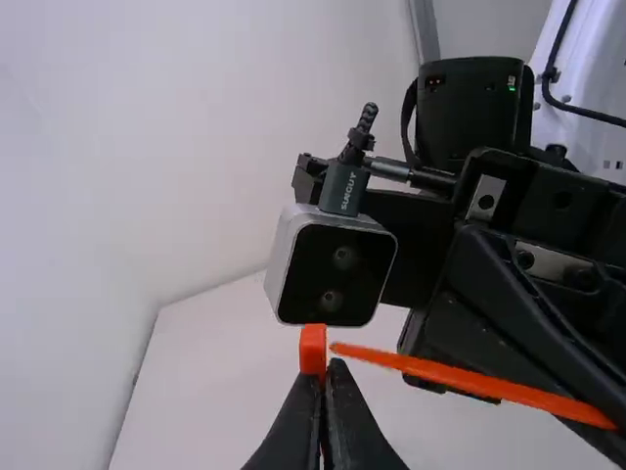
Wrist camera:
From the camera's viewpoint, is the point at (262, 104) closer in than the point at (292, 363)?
No.
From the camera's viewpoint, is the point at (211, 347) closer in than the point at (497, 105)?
No.
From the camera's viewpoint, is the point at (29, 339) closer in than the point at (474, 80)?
No.
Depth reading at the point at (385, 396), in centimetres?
52.5 cm.
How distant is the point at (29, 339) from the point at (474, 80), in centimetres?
62.7 cm.
